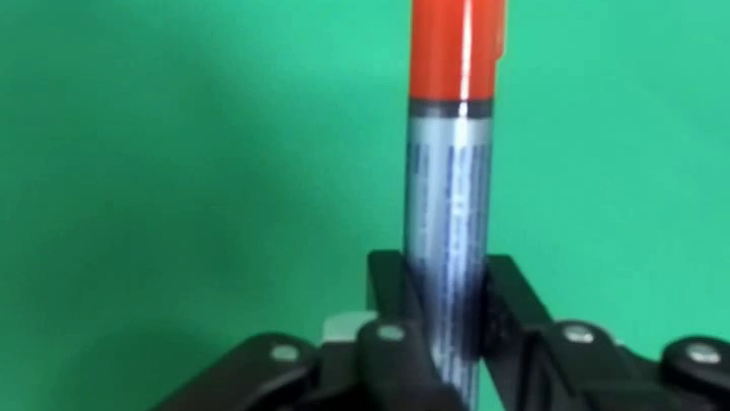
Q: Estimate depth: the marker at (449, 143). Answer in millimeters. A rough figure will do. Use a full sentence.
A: The marker at (449, 143) lies at roughly 155 mm from the camera.
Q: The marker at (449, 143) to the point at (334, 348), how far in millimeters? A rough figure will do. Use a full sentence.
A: The estimated distance from the point at (334, 348) to the marker at (449, 143) is 50 mm.
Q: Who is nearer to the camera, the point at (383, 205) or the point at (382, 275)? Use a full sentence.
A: Of the point at (383, 205) and the point at (382, 275), the shallower in depth is the point at (382, 275).
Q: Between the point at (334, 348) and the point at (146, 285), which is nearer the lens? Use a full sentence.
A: When the point at (146, 285) and the point at (334, 348) are compared by distance to the camera, the closer is the point at (334, 348).
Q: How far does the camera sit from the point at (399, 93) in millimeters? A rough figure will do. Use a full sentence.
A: The estimated depth of the point at (399, 93) from the camera is 360 mm.
